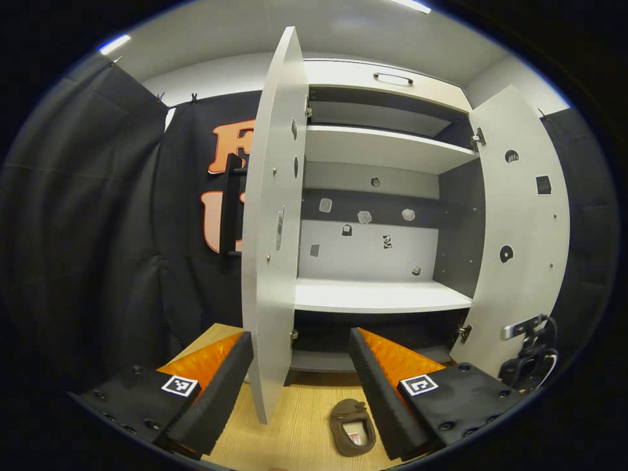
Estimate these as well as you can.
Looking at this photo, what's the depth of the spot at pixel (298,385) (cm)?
48.7
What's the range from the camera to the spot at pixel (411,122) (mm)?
618
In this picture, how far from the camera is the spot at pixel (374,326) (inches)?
25.3
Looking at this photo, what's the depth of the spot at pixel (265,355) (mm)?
202
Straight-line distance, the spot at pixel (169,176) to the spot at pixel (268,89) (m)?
1.112
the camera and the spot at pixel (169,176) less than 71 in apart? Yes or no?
Yes.
